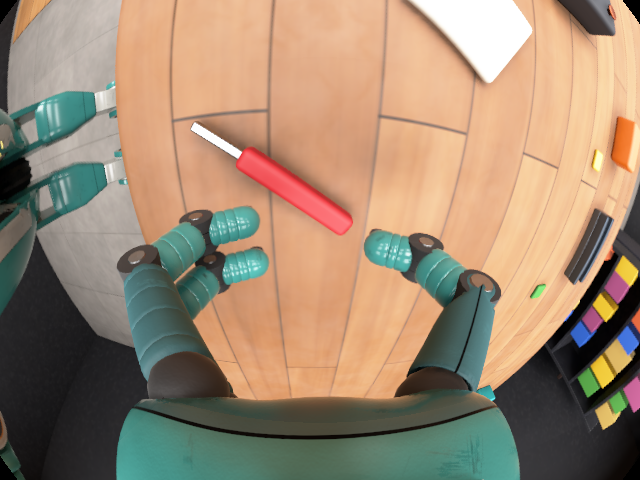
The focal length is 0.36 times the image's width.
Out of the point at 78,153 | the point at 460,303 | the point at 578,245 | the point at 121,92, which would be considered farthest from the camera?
the point at 78,153

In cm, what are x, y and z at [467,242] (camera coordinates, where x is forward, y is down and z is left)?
(21.2, 0.3, -15.6)

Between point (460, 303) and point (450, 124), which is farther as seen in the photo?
point (450, 124)

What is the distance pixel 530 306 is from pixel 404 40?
18.39 inches

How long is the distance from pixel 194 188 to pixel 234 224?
0.109 m

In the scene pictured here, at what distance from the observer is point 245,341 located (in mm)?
289

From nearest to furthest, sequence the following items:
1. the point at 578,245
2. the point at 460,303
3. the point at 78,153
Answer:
the point at 460,303 < the point at 578,245 < the point at 78,153

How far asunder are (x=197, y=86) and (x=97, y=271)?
6.732 feet

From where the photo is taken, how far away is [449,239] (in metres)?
0.209

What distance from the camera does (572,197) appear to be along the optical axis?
18.1 cm

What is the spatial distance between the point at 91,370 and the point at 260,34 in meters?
3.258

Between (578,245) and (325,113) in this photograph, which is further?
(578,245)

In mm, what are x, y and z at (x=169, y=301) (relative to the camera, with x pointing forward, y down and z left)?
(51, 16, 40)

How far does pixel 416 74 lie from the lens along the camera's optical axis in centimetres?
13.1

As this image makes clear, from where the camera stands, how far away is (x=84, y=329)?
1590 millimetres

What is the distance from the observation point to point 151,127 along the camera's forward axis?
0.463ft

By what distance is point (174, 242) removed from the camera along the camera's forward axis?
76 mm

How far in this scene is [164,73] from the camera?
0.119m

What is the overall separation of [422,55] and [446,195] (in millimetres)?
121

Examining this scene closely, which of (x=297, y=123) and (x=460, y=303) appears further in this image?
(x=297, y=123)

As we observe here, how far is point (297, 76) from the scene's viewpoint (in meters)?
0.133

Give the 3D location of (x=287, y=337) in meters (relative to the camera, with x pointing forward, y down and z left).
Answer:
(0.283, 0.127, 0.042)

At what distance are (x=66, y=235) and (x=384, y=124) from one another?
2.249 meters
